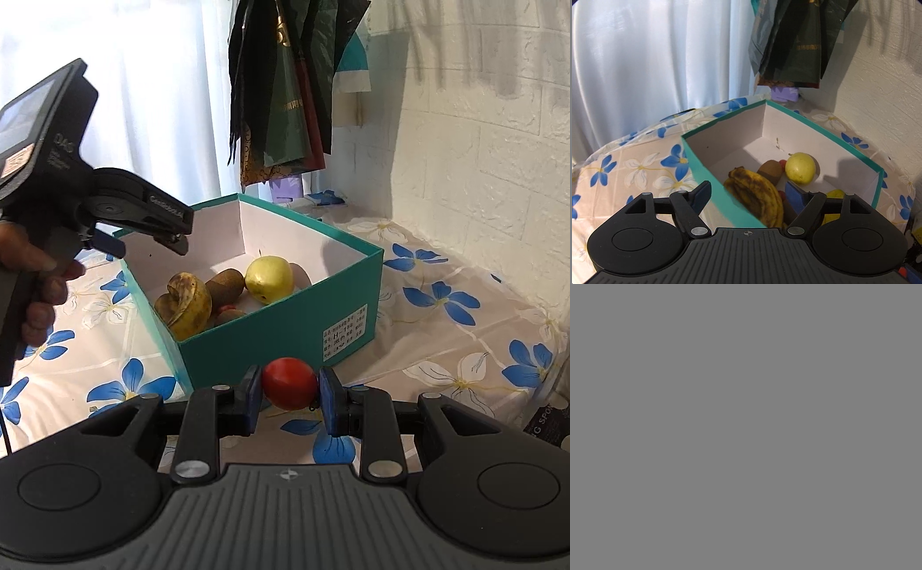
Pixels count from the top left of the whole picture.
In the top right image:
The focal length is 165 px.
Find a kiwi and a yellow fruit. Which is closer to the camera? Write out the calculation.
Kiwi: pixel (770, 172), depth ≈ 29.6 cm
Yellow fruit: pixel (835, 193), depth ≈ 23.5 cm
Comparison: 23.5 < 29.6
Closer: yellow fruit
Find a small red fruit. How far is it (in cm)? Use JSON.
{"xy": [782, 163], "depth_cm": 32.8}
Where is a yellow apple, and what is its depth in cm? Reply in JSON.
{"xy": [801, 167], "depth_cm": 28.5}
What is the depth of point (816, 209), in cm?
7.5
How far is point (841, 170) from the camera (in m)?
0.282
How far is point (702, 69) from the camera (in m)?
0.472
